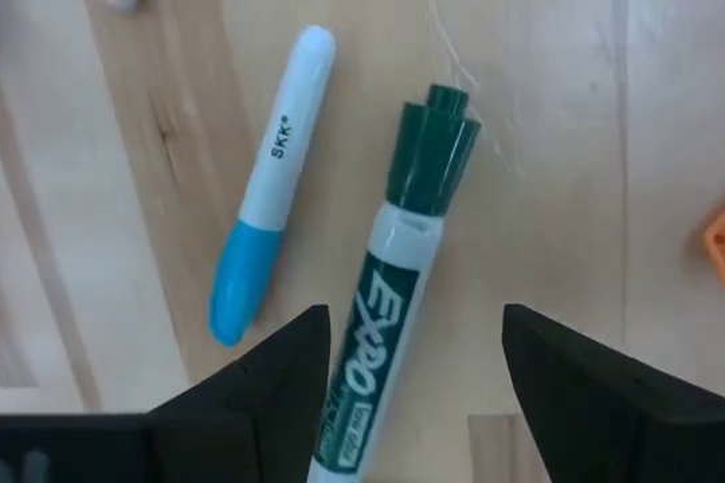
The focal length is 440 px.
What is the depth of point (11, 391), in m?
0.157
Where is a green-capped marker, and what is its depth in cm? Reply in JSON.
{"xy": [437, 134], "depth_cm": 9.5}
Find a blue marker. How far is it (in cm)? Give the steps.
Pixel: (249, 255)
Edge pixels: (222, 342), (319, 26)
Size in the image = sqrt((319 - 222)^2 + (342 - 26)^2) = 331 px
Physical size: about 8.8 cm
Depth = focal length * physical size / size in the image = 440 * 8.8 / 331 = 11.7 cm
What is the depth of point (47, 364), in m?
0.151
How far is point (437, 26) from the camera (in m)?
0.104
